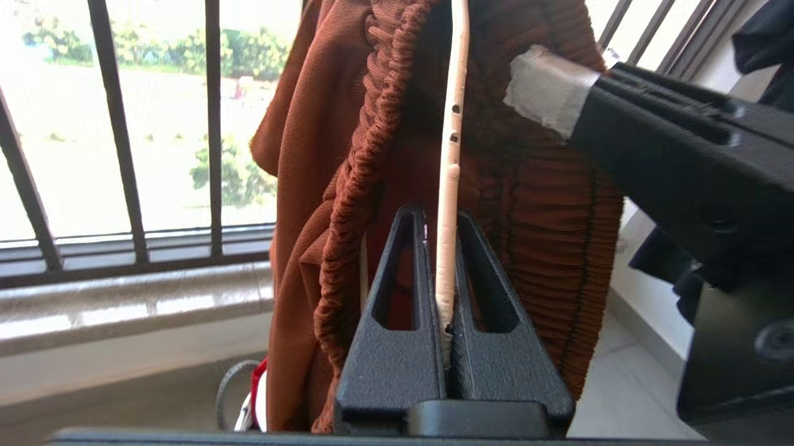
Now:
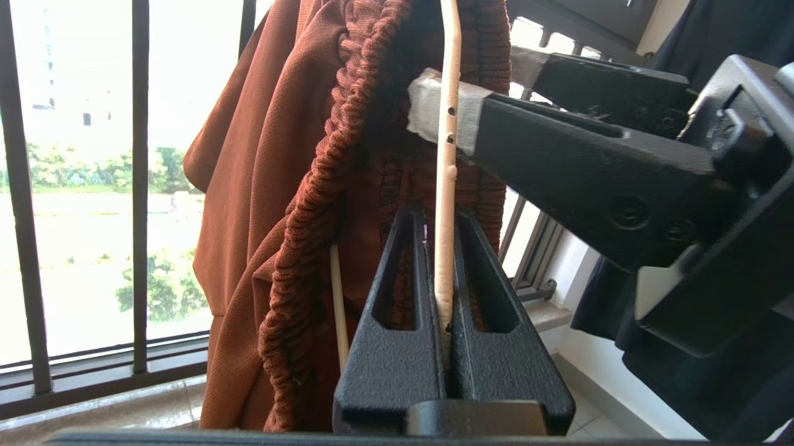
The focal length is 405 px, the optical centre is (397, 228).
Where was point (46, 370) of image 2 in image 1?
[143, 243]
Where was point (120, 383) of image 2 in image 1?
[201, 261]
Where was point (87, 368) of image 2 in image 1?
[174, 244]
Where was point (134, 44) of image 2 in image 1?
out of view
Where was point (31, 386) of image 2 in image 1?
[133, 254]
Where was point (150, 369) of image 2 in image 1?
[224, 252]
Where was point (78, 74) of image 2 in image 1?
out of view
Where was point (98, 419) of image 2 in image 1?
[184, 286]
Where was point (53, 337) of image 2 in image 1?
[146, 216]
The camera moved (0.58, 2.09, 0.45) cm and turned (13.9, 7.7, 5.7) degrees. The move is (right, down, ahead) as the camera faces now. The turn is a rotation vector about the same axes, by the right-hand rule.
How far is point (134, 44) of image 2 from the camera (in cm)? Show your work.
Same point in image 1: out of view, so can't triangulate
Depth by eye ≈ 49.4 cm
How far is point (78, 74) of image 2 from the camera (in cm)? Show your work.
Same point in image 1: out of view, so can't triangulate
Depth by eye ≈ 48.4 cm
